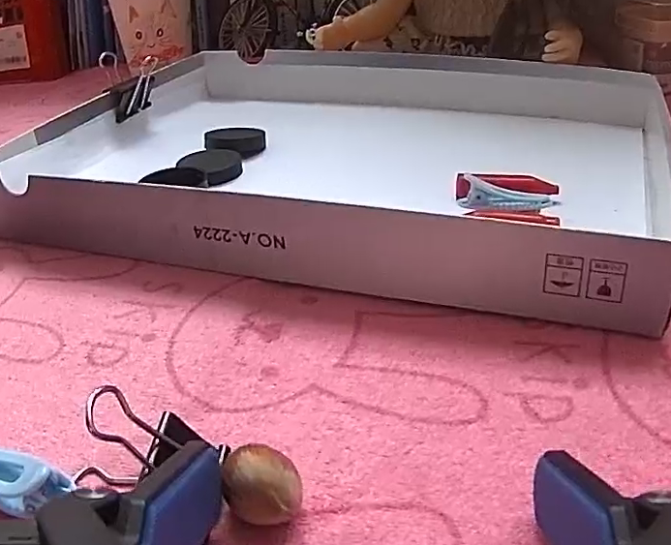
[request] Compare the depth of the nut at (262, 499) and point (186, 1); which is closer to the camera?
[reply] nut at (262, 499)
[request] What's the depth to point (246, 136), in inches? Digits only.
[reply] 15.0
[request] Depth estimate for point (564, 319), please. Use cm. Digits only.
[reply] 23.0
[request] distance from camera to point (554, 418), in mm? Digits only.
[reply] 194
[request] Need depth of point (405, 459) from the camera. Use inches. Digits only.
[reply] 7.3
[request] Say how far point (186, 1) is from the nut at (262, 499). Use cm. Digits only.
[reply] 50.2
